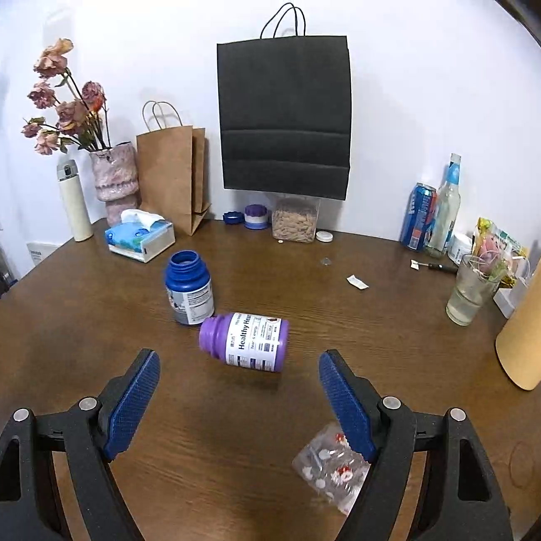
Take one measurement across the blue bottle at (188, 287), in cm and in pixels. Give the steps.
Physical size ~ 6.1 cm
Edges: (167, 293), (211, 282)
Apparent size = sqrt((211 - 167)**2 + (293 - 282)**2) = 45 px
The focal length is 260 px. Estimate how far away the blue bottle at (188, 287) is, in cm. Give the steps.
Depth = focal length * physical size / apparent size = 260 * 6.1 / 45 = 35.2 cm
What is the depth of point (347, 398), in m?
0.083
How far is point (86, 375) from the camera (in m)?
0.288
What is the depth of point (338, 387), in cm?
9.3
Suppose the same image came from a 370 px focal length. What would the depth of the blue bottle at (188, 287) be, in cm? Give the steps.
Depth = focal length * physical size / apparent size = 370 * 6.1 / 45 = 50.2 cm
